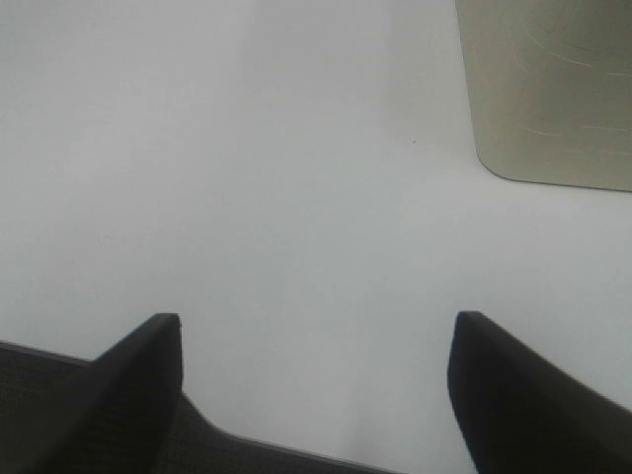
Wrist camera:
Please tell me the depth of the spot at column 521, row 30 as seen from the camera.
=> 309 mm
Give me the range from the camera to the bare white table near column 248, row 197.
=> 399 mm
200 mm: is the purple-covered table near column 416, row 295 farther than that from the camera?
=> No purple-covered table in view, so I can't say.
